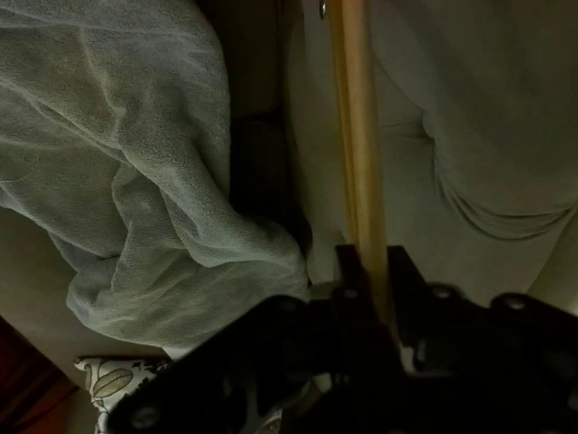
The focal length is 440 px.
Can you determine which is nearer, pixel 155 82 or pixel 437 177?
pixel 437 177

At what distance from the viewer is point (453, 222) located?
0.32 m

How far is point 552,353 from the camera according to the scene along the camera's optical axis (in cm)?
11.0

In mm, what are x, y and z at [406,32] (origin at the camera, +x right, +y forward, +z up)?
(72, 272, 114)

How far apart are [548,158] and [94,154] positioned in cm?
46.6

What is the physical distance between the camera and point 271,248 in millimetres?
574

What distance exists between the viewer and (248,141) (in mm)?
577

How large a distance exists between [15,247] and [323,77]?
53.5 centimetres

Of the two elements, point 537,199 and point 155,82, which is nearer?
point 537,199

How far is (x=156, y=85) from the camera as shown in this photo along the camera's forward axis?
43.4cm

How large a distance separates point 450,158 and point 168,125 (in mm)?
280

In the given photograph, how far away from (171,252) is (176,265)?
0.107 feet

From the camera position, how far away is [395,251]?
15.8 cm

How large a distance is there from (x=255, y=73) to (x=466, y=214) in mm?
306

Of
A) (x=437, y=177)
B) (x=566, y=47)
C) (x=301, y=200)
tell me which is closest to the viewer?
(x=566, y=47)

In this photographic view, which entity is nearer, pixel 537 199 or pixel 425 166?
pixel 537 199

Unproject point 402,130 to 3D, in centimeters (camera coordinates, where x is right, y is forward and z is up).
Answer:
(8.8, 34.0, 6.7)

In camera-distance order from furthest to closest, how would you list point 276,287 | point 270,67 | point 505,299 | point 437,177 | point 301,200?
point 276,287 > point 301,200 > point 270,67 > point 437,177 > point 505,299

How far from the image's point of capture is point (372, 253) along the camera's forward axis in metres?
0.15

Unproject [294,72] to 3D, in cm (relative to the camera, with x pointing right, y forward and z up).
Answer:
(0.6, 46.5, 15.2)

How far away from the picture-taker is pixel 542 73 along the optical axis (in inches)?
8.72

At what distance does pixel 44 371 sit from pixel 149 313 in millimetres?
818

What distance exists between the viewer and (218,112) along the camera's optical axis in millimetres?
449
